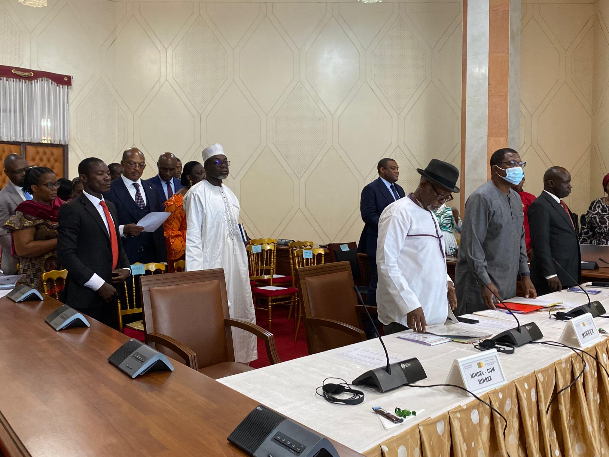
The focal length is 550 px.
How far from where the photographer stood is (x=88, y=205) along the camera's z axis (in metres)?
3.09

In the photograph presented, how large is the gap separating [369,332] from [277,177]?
14.9 feet

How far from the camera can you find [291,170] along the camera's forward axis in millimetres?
8112

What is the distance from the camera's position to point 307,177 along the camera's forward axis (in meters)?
8.12

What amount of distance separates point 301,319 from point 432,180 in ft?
10.4

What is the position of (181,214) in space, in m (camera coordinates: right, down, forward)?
(-1.02, -0.11, 4.54)

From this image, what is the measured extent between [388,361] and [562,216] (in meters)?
2.74

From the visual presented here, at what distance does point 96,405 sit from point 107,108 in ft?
23.4

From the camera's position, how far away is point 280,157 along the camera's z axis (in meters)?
8.11

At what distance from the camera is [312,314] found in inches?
118

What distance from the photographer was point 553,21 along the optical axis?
7.87 metres

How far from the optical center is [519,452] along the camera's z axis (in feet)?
6.14

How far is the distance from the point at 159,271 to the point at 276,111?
4.12m

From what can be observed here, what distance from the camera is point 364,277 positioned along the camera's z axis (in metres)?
5.75

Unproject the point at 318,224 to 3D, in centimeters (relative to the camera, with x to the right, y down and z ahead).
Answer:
(20, -6, 814)

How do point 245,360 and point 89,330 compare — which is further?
point 245,360

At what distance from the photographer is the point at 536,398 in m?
1.96

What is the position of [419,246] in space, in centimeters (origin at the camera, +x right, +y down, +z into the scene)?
(58, 9, 278)

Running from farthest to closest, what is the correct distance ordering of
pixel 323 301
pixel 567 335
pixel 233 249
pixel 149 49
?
pixel 149 49 → pixel 233 249 → pixel 323 301 → pixel 567 335

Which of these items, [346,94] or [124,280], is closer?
[124,280]

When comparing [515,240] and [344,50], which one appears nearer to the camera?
[515,240]

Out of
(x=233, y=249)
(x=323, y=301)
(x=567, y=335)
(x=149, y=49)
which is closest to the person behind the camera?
(x=567, y=335)

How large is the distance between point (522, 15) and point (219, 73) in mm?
4466
